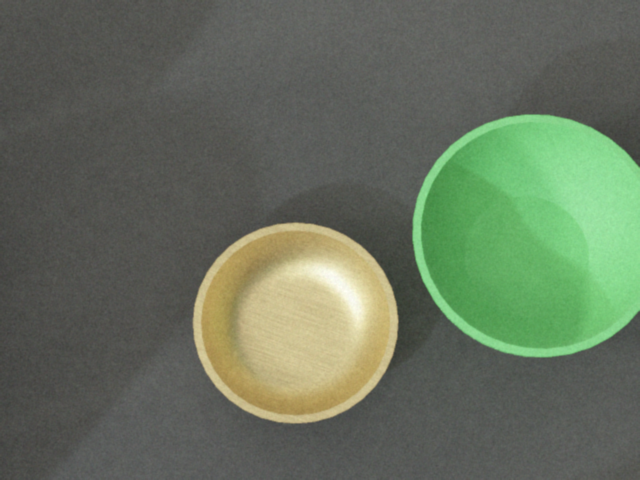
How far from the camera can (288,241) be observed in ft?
2.343

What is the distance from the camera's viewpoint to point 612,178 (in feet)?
2.335

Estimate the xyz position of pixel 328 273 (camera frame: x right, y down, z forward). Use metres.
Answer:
(0.003, 0.013, 0.720)

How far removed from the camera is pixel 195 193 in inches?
28.92

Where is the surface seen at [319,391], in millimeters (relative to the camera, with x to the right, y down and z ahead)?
(0, 59, 707)

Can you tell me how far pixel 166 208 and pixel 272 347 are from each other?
7.3cm

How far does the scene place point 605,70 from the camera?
750mm

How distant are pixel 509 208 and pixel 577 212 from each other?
0.027 metres

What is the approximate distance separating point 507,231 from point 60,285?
181 mm

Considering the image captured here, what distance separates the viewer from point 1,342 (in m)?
0.718

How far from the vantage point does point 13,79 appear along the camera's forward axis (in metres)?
0.746

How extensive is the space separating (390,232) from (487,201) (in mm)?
41

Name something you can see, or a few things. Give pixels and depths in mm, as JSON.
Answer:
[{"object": "bowl", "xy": [295, 323], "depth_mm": 717}]

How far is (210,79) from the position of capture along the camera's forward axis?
747mm

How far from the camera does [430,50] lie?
75.2 cm
